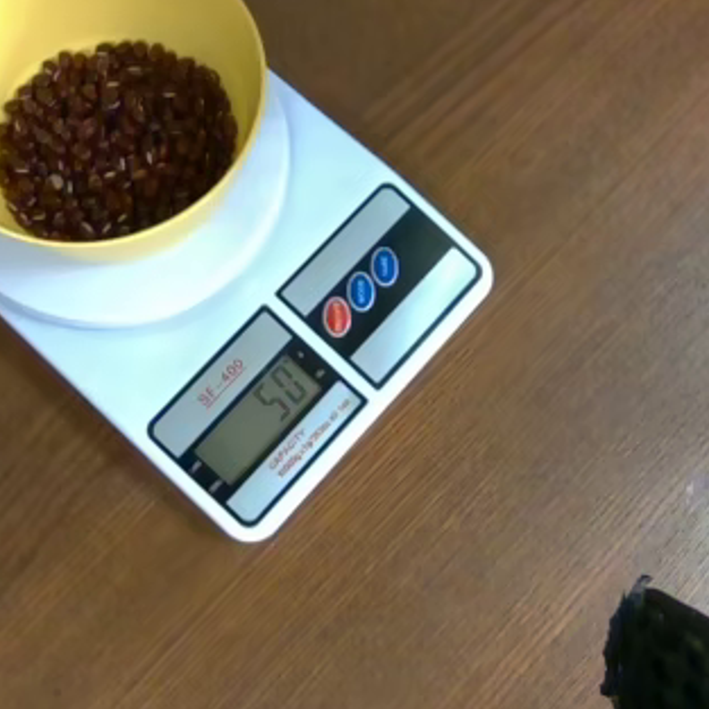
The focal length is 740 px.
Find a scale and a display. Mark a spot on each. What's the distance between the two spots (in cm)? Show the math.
Scale: at (241, 345), depth ≈ 28.8 cm
Display: at (282, 395), depth ≈ 28.6 cm
Offset in the image plane ≈ 2.5 cm
Depth offset = 28.8 - 28.6 = 0.2 cm
Distance = sqrt(offset in the image plane^2 + depth offset^2) = sqrt(2.5^2 + 0.2^2) = 2.5 cm
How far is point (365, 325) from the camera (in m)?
0.294
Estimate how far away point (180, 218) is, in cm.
23.3
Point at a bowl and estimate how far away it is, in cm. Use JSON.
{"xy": [39, 5], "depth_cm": 27.4}
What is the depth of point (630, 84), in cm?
34.0
